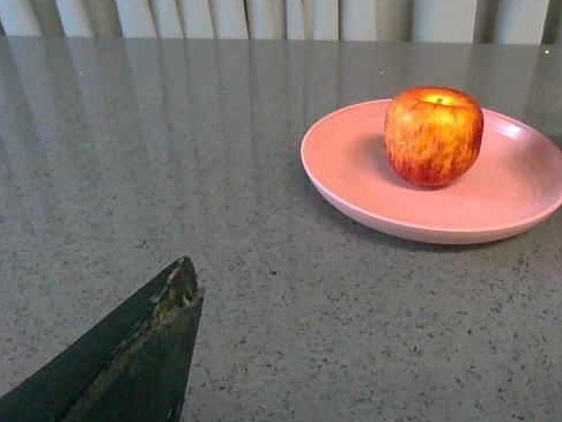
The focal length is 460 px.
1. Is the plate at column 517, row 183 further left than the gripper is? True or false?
false
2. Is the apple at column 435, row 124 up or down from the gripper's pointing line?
down
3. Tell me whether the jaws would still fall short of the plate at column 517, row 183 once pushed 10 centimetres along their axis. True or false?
true
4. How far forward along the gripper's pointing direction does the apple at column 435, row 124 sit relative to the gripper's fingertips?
19.6 centimetres
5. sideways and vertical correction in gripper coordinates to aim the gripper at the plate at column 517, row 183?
12.3 centimetres to the right; 11.3 centimetres down
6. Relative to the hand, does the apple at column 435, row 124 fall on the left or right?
right
